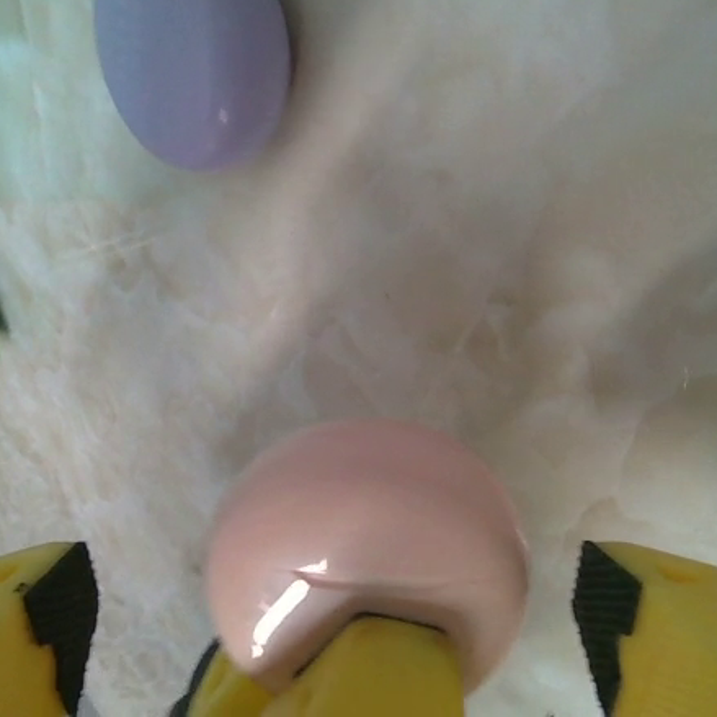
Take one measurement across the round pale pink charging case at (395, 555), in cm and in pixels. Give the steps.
Real size ≈ 4.8 cm
Edge pixels: (209, 557), (524, 554)
Size in pixels = √((524 - 209)² + (557 - 554)²) = 315 px
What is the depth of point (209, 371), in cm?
20.2
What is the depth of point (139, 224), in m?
0.195
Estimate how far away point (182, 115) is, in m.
0.127
